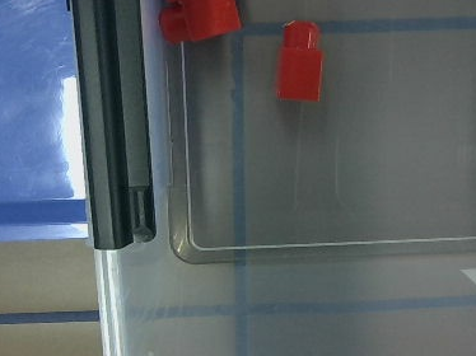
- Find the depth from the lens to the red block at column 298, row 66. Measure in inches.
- 16.9 in
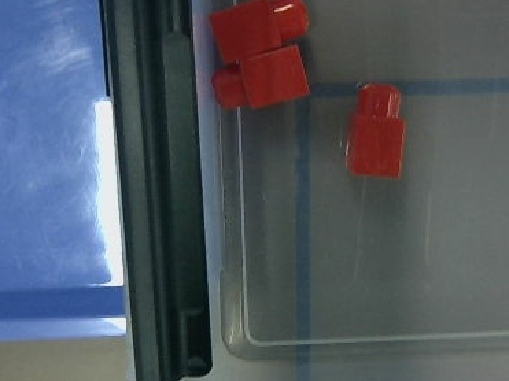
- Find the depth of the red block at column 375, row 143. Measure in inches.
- 15.5 in
